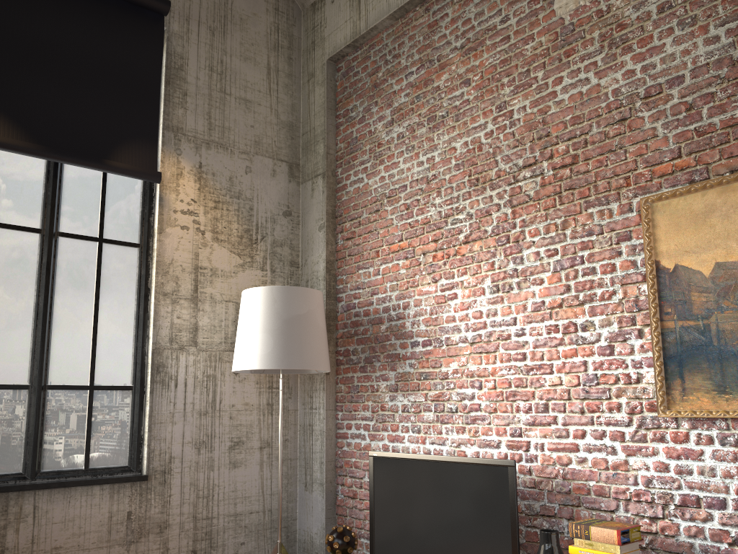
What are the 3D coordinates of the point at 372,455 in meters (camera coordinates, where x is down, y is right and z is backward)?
(1.01, 0.03, -4.08)

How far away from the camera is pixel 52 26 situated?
14.4 ft

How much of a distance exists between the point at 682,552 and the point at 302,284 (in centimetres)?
344

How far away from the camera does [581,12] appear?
142 inches

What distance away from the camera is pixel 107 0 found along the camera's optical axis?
4.66 metres

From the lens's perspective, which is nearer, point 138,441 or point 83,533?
point 83,533

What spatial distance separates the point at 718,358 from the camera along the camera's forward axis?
2.83m

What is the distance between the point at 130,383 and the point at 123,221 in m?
1.18

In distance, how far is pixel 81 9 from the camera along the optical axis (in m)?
4.52

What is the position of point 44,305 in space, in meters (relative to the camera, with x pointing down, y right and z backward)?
(0.05, -2.14, -4.21)

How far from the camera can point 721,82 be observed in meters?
2.97

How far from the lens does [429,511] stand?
12.2 feet

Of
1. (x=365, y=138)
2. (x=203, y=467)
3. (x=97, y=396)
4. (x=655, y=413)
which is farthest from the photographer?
(x=365, y=138)

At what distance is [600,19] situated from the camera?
11.6ft

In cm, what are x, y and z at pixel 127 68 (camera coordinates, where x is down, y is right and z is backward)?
(-168, -177, -470)

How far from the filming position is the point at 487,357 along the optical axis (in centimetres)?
390

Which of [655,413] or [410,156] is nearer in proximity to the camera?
[655,413]

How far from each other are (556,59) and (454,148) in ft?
2.84

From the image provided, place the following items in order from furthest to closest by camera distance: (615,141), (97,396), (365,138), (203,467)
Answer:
(365,138), (203,467), (97,396), (615,141)

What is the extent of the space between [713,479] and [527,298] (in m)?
1.33

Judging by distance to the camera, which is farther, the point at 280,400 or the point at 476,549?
the point at 280,400

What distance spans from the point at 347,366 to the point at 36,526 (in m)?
2.33

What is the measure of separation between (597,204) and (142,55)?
11.4 ft
